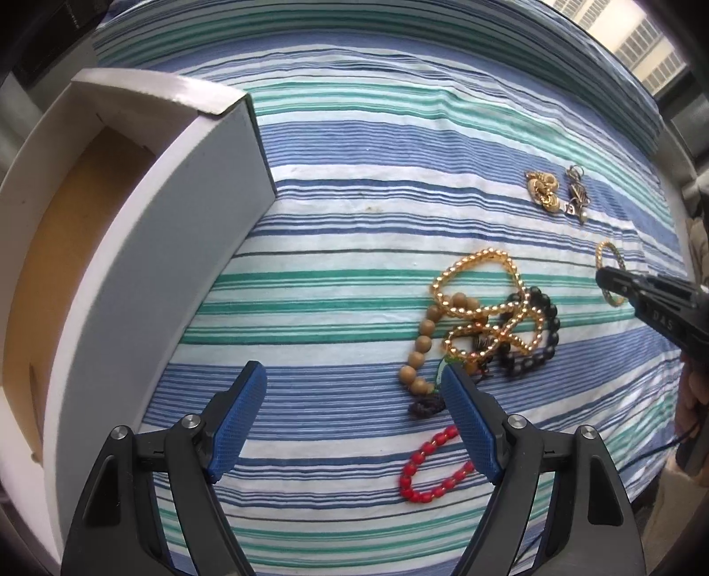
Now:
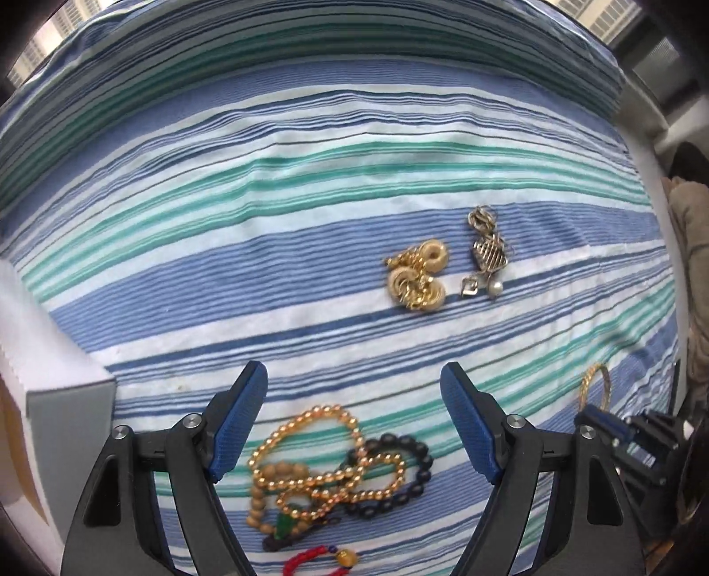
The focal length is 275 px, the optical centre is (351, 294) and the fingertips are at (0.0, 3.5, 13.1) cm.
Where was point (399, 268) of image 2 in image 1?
[535, 178]
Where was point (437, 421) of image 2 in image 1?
[559, 293]
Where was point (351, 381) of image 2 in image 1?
[510, 239]
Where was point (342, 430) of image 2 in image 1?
[505, 276]
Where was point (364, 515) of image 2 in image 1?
[513, 371]
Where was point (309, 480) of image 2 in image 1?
[484, 310]
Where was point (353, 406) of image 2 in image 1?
[512, 258]
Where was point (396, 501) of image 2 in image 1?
[536, 359]
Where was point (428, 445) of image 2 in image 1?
[556, 308]
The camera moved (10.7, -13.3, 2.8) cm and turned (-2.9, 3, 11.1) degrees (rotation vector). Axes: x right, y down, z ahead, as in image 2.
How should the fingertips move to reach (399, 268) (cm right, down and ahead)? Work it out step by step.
Match in image 1: (535, 178)
Lens distortion: too large to triangulate
Estimated depth ≈ 17.5 cm
Right of the camera = (x − centre x) × depth ÷ focal length = (399 − 351) × 17.5 ÷ 275 = 3.1 cm
Down from the camera = (y − centre y) × depth ÷ focal length = (268 − 294) × 17.5 ÷ 275 = -1.7 cm
Offset = (right, down, depth) − fingertips = (3.1, -1.7, 17.5) − (0.0, 3.5, 13.1) = (3.1, -5.2, 4.4) cm
Would closing now pinch that exact spot? no
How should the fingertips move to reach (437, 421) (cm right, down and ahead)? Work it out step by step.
Match in image 1: (559, 293)
Lens distortion: too large to triangulate
Estimated depth ≈ 17.0 cm
Right of the camera ≈ 6.0 cm
Down from the camera ≈ 8.8 cm
Offset = (right, down, depth) − fingertips = (6.0, 8.8, 17.0) − (0.0, 3.5, 13.1) = (6.0, 5.3, 3.9) cm
Would closing now pinch that exact spot? no
